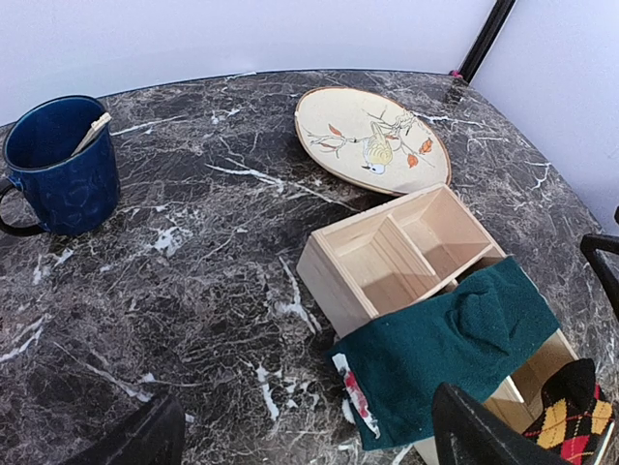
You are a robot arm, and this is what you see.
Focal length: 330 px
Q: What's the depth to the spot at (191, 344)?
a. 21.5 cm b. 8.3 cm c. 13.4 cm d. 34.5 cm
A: a
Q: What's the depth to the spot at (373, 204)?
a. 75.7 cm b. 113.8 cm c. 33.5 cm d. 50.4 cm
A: c
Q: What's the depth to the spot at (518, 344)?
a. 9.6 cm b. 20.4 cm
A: b
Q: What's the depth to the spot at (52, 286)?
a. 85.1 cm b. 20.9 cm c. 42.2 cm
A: b
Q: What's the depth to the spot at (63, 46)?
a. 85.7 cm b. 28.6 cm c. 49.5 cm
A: b
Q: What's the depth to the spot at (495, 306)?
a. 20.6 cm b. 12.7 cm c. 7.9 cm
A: a
